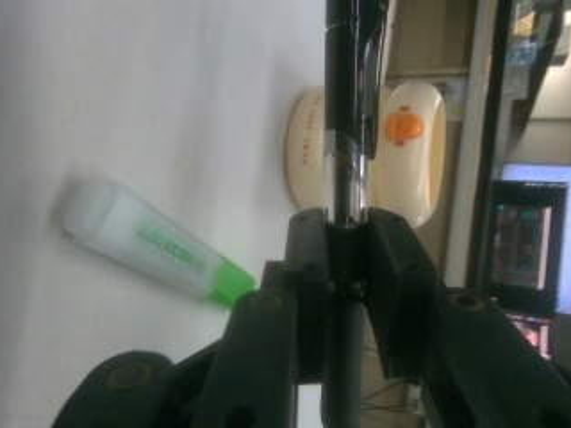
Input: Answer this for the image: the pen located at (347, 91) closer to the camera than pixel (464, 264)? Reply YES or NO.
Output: YES
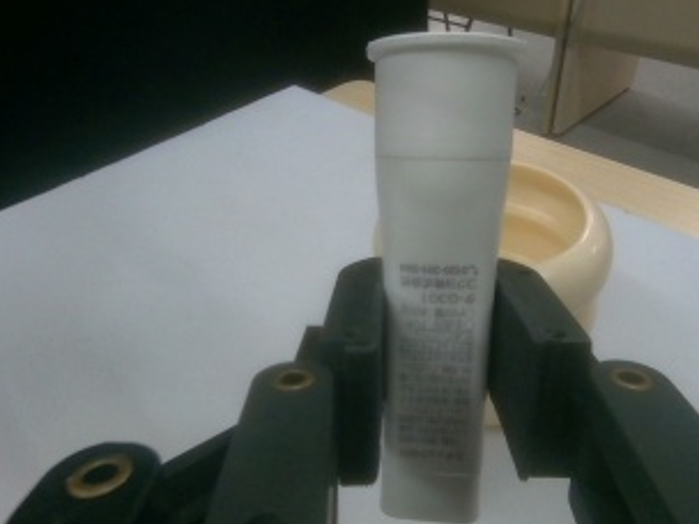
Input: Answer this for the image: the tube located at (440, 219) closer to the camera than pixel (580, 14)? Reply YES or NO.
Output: YES
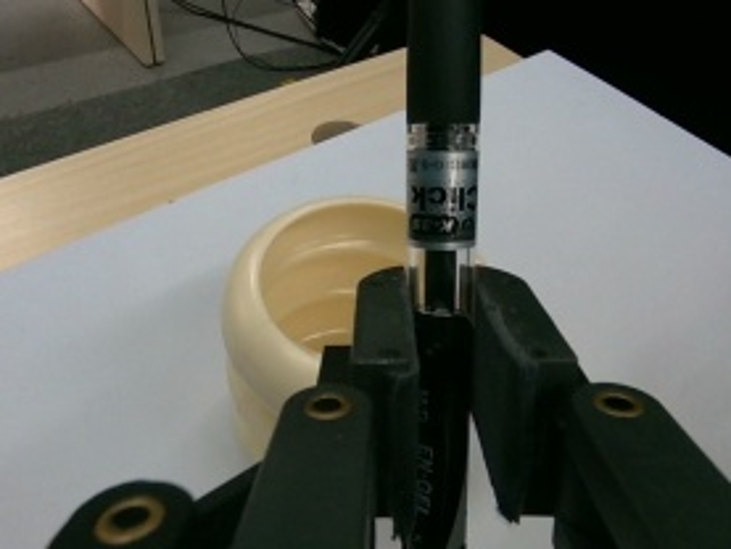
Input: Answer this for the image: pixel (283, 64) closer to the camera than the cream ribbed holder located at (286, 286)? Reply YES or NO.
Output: NO
